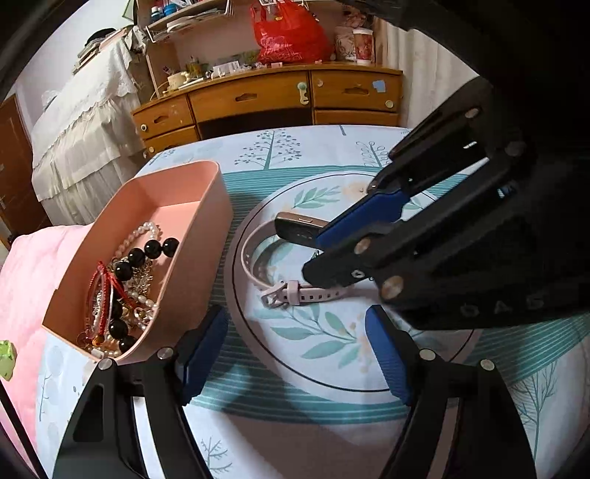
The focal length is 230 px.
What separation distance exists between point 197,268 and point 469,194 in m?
0.135

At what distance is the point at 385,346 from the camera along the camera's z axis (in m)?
0.084

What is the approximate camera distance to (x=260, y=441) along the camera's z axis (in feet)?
0.276

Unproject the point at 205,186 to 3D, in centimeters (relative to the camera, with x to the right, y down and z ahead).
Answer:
(-8.4, -6.1, 19.9)

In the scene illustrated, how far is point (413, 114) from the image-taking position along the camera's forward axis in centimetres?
58.3

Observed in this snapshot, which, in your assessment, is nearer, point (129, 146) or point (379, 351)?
point (379, 351)

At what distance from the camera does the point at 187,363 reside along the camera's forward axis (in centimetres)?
6.8

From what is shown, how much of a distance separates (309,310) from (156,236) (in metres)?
0.153

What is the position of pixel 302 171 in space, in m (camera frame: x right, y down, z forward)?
(0.009, -0.083, 0.229)

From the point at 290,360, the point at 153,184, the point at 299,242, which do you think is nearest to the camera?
the point at 290,360

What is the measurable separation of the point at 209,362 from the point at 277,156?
236 mm

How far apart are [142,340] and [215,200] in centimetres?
11.0

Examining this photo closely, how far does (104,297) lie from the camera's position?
10.9 cm

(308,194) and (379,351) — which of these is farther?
(308,194)

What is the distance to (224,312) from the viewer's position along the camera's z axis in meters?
0.110

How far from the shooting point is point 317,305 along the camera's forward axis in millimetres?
133

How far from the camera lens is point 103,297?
0.359ft

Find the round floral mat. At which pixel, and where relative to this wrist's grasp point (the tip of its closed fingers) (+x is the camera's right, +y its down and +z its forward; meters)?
(332, 353), offset (0.021, 0.022, -0.017)
